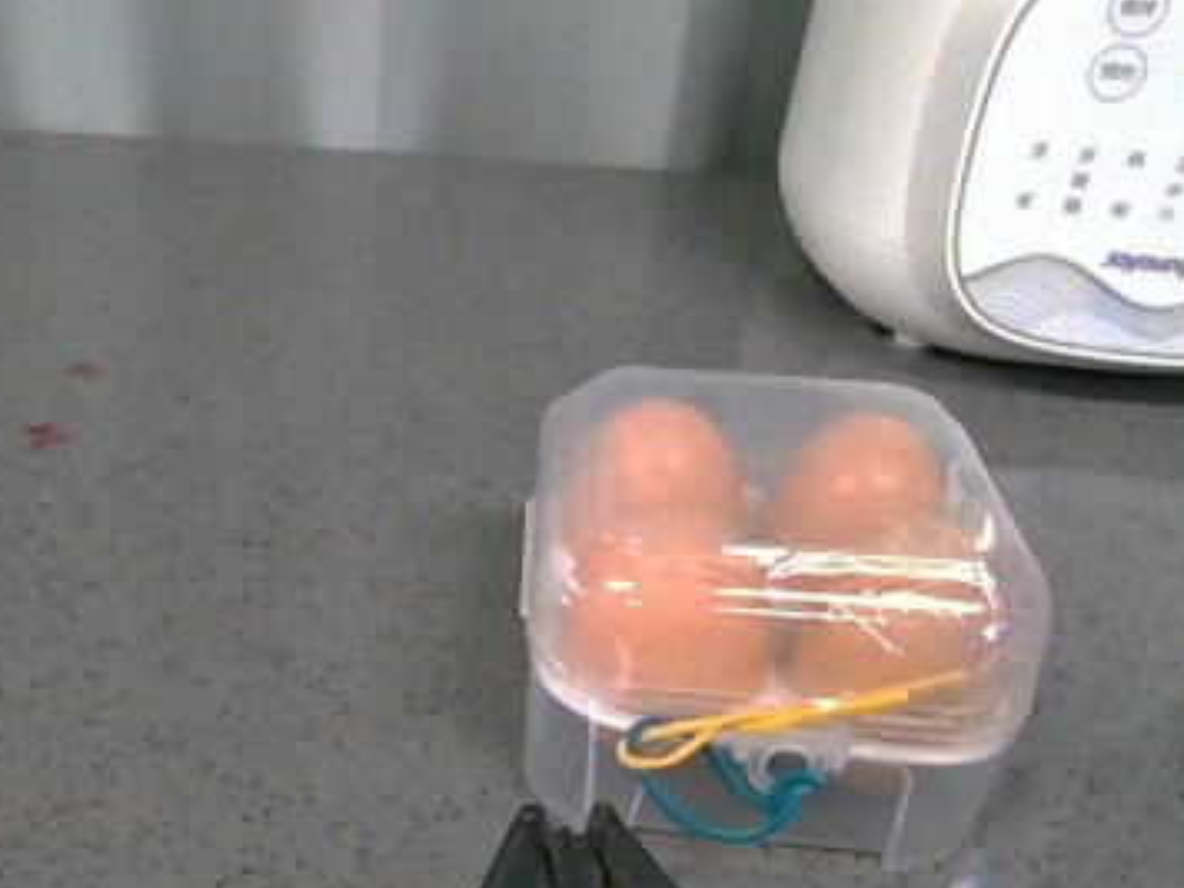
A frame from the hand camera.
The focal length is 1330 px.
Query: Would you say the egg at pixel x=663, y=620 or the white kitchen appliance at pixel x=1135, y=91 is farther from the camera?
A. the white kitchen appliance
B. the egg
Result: A. the white kitchen appliance
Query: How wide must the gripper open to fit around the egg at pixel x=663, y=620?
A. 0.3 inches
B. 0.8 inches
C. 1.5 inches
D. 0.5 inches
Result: C. 1.5 inches
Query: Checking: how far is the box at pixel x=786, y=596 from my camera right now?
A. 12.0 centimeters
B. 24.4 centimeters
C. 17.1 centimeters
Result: B. 24.4 centimeters
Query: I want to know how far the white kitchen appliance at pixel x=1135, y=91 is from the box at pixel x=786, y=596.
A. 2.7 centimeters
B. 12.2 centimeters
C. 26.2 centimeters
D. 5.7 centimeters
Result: C. 26.2 centimeters
